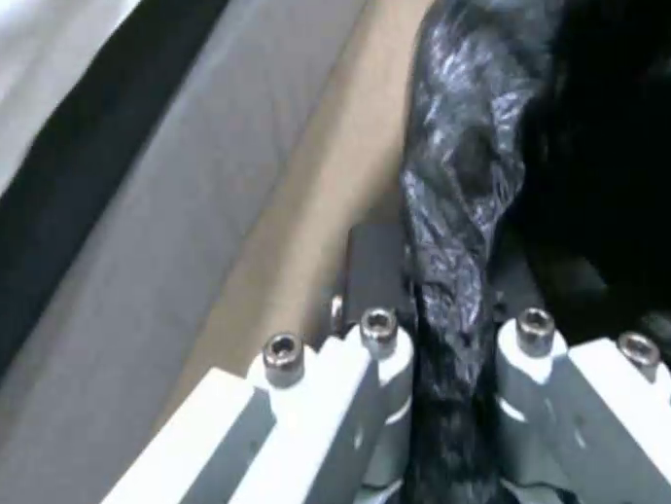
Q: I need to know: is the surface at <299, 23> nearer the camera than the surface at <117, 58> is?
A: no
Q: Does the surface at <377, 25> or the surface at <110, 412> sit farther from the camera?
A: the surface at <377, 25>
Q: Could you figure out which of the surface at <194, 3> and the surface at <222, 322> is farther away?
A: the surface at <222, 322>
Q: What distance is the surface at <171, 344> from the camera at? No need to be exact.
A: 49 centimetres
